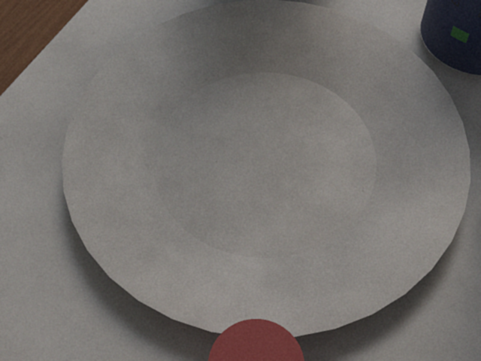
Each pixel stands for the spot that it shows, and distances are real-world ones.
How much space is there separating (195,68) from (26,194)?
11.5 centimetres

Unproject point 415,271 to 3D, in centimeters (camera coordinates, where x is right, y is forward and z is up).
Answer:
(7.9, 29.8, -4.1)

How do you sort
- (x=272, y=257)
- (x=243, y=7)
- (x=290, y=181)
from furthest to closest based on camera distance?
(x=243, y=7) > (x=290, y=181) > (x=272, y=257)

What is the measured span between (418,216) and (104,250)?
14.9 centimetres

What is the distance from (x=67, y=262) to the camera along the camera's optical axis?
32.3 centimetres

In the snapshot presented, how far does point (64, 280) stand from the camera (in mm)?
318

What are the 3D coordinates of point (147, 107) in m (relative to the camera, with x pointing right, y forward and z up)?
(-0.051, 0.362, 0.040)

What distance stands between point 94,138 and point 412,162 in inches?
6.46

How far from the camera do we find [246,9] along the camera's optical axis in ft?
1.276

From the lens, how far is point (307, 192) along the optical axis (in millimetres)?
337

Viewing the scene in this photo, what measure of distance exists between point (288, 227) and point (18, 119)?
6.45 inches

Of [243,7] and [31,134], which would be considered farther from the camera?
[243,7]

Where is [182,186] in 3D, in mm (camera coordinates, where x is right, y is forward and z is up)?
(-30, 340, -3)

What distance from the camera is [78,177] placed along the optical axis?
33.0 cm

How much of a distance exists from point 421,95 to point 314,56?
0.065 metres

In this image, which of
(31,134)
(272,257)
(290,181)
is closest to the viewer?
(272,257)

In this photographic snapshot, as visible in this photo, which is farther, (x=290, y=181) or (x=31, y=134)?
(x=31, y=134)

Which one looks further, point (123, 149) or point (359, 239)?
point (123, 149)

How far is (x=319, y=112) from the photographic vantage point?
1.193ft

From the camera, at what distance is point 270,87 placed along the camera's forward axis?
37.4 centimetres

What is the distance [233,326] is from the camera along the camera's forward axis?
0.236 m

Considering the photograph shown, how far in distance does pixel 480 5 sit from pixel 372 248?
0.136 metres

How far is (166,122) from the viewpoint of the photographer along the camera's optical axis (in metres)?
0.362
